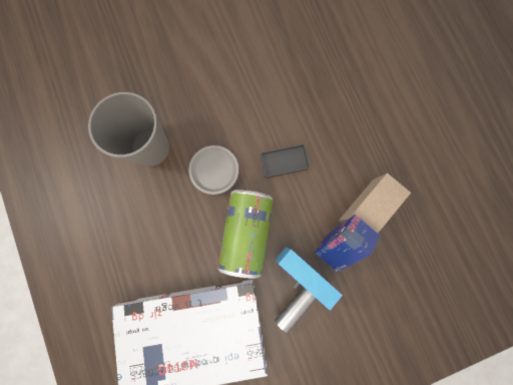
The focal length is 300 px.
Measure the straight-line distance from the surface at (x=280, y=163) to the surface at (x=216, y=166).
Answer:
11 centimetres
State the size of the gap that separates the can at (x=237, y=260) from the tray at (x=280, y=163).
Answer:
3 centimetres
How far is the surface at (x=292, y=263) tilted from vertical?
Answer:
90°
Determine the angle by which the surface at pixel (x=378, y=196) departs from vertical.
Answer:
89°
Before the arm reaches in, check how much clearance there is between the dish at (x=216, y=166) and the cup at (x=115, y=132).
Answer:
4 centimetres
